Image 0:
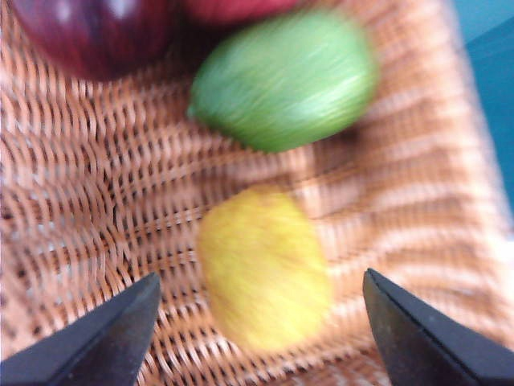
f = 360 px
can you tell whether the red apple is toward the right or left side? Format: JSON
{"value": "left"}
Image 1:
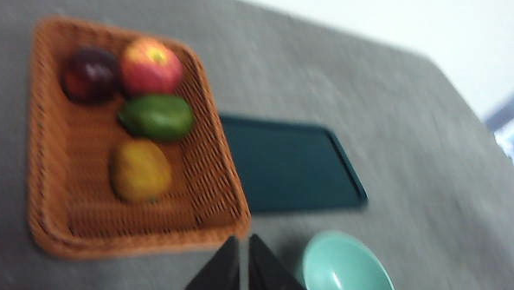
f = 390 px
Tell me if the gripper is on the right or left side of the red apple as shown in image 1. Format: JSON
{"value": "right"}
